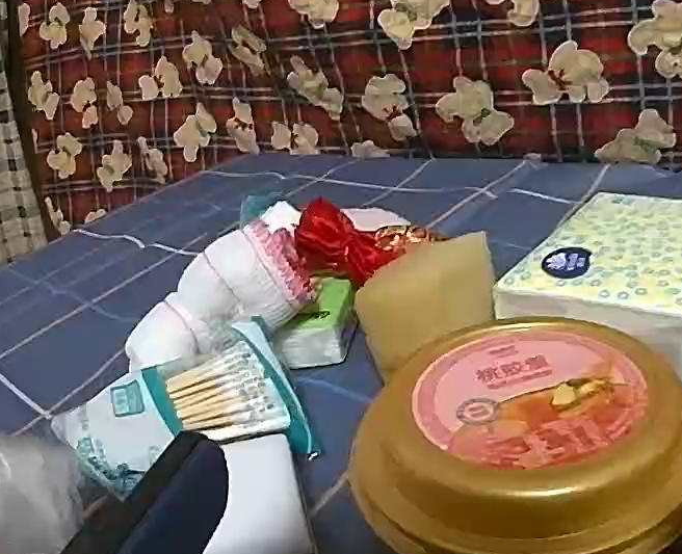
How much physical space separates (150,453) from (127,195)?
0.794m

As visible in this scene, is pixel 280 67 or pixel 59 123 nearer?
pixel 280 67

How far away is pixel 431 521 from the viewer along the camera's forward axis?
0.556 ft

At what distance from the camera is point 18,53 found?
0.950m

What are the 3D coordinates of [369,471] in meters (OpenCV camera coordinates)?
(0.007, 0.060, 0.194)

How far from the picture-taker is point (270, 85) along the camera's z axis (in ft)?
2.386

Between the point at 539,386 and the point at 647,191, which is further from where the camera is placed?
the point at 647,191

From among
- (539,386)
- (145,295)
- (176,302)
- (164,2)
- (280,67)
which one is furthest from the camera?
(164,2)

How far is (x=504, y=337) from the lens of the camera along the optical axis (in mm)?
225

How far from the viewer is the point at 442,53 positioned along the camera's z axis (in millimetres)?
565

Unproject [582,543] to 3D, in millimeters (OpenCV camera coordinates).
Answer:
(61, 72, 150)

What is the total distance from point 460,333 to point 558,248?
85 millimetres

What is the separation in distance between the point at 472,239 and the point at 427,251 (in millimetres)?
21

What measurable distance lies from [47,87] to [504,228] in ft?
2.753

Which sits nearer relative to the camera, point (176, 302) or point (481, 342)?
point (481, 342)

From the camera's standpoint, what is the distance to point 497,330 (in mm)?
229

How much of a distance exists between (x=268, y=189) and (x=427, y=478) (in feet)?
1.581

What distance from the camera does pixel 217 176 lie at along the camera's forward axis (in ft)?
2.303

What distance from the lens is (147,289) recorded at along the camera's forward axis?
0.447m

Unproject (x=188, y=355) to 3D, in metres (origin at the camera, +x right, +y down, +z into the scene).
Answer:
(-0.071, 0.036, 0.289)

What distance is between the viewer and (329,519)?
0.746 ft

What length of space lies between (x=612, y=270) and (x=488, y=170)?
32.9 centimetres

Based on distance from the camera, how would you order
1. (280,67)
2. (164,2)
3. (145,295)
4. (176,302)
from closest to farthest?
(176,302) < (145,295) < (280,67) < (164,2)
